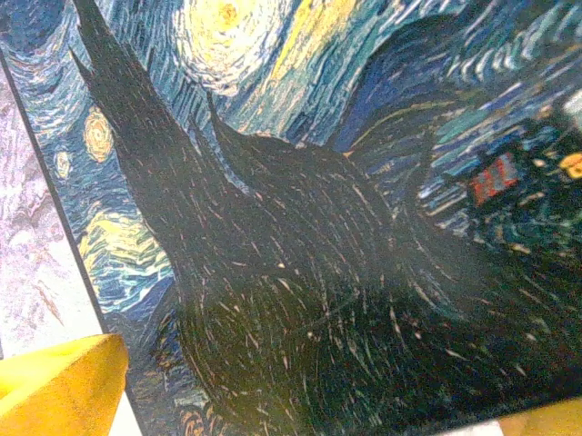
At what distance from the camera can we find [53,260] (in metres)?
0.288

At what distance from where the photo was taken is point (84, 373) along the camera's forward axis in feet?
0.253

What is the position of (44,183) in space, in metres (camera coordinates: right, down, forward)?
(-0.206, -0.029, 0.289)

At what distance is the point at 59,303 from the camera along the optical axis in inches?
11.31

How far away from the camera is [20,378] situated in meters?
0.070

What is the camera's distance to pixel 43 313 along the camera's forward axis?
0.303m

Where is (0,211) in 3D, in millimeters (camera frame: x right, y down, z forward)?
(-279, -7, 334)

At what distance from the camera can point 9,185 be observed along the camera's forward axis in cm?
32.2

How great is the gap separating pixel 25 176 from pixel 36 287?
0.096m

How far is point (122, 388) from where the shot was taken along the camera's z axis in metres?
0.093

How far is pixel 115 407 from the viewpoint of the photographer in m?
0.089
